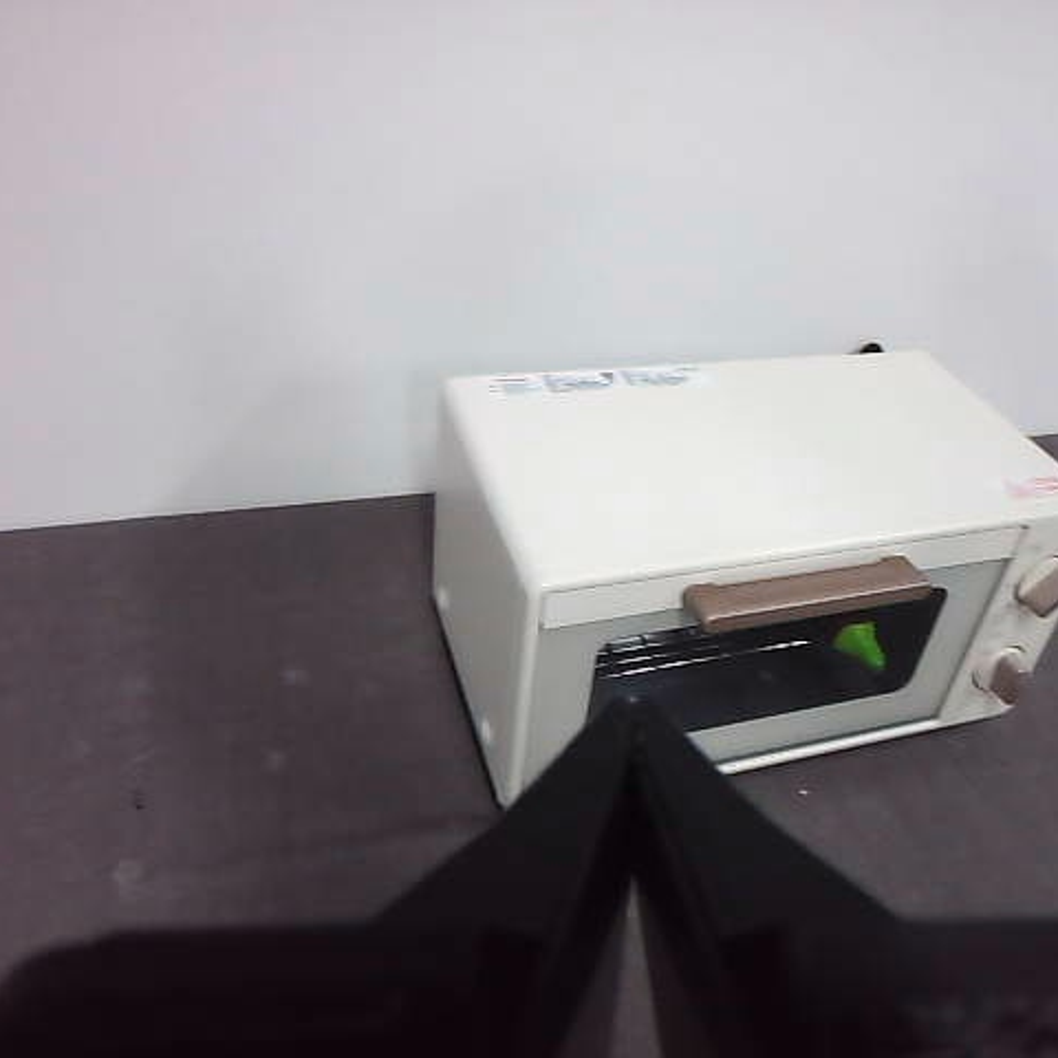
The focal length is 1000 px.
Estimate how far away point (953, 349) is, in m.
0.990
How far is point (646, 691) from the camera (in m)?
0.592
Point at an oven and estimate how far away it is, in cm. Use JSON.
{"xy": [765, 552], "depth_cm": 51.2}
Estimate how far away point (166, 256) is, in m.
0.687
